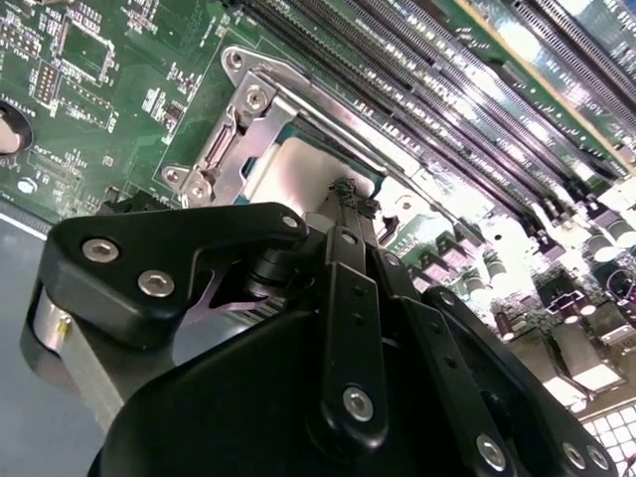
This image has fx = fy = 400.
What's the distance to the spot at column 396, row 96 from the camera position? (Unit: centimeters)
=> 13
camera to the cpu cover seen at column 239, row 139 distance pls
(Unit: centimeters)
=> 14
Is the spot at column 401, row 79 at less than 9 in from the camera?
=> Yes
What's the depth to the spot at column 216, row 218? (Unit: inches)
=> 4
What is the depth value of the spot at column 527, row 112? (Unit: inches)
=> 5
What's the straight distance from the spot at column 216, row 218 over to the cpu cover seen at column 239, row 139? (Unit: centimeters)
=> 6
